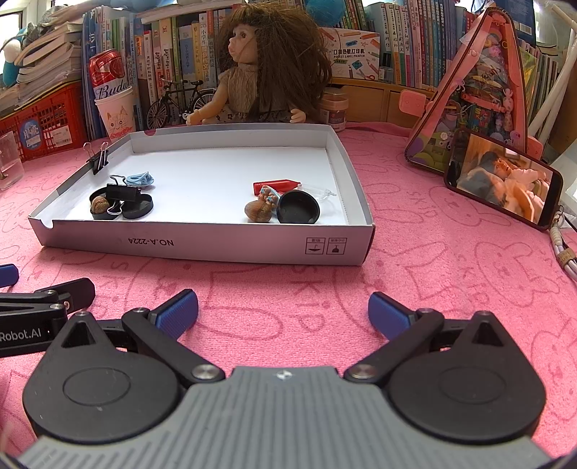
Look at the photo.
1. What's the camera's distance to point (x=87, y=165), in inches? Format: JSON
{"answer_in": 10.2}
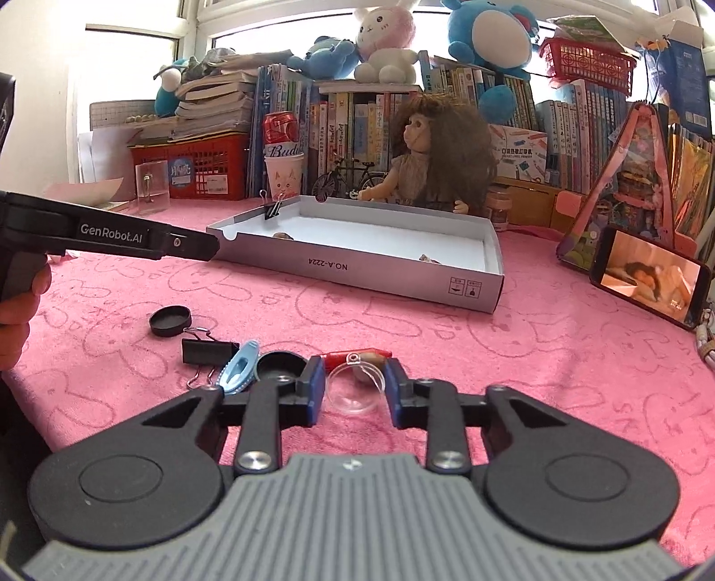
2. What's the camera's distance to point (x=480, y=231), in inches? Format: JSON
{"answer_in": 18.0}
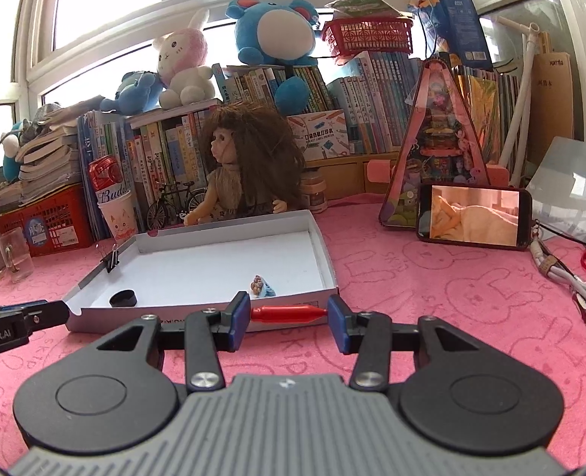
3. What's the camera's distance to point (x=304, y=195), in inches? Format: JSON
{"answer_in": 20.0}
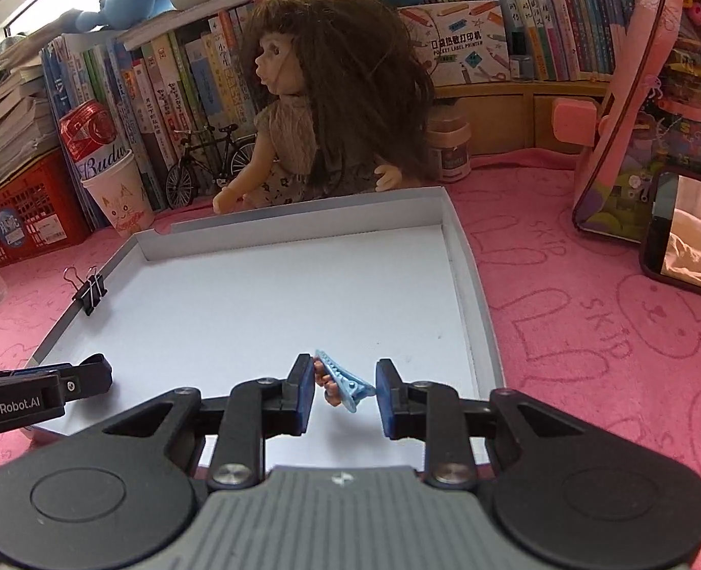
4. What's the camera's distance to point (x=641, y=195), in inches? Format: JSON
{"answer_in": 8.6}
